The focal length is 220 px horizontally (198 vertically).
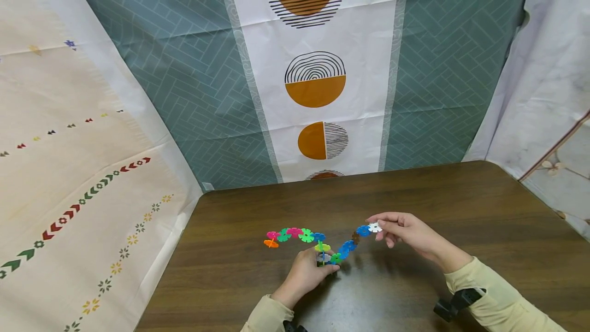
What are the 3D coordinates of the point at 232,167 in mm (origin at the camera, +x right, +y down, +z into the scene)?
(-215, 3, 712)

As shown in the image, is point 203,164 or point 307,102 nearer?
point 307,102

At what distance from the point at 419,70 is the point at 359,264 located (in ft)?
1.759

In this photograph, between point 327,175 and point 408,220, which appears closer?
point 408,220

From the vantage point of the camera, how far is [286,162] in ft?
2.303

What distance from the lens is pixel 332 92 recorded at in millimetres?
566

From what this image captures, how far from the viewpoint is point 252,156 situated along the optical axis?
2.236 ft

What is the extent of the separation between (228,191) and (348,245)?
49.1 centimetres

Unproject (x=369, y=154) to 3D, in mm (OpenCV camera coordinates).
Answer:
(229, -44, 692)

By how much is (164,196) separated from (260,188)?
0.299 m

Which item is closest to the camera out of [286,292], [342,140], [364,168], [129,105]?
[286,292]

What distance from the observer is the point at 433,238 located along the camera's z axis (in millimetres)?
390

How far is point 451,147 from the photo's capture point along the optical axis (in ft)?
2.217

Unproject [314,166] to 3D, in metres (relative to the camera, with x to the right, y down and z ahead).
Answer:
(0.056, -0.002, 0.721)

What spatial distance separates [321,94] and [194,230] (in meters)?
0.580

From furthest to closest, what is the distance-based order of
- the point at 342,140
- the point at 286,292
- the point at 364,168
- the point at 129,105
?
the point at 364,168 → the point at 342,140 → the point at 129,105 → the point at 286,292

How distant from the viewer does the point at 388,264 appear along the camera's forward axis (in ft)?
1.626

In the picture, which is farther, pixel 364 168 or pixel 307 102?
pixel 364 168

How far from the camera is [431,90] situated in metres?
0.559

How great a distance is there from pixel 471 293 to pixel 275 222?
46.1cm

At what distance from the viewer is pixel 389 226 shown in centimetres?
43.1

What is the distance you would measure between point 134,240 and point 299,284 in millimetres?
439

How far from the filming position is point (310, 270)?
0.427 meters
